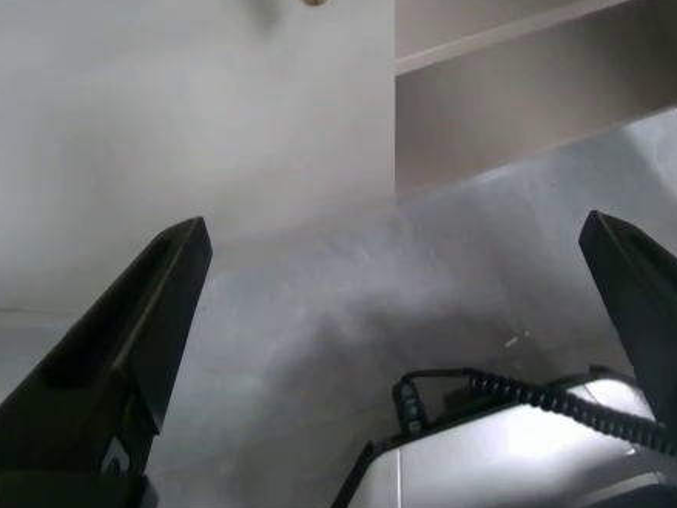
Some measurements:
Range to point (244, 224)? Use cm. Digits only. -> 49.0
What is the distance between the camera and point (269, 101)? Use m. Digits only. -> 0.282
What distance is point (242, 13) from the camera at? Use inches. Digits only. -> 8.2
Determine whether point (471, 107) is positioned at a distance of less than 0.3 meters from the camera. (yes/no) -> no
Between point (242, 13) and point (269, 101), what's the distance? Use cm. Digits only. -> 7.6
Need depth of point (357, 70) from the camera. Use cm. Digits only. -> 28.2
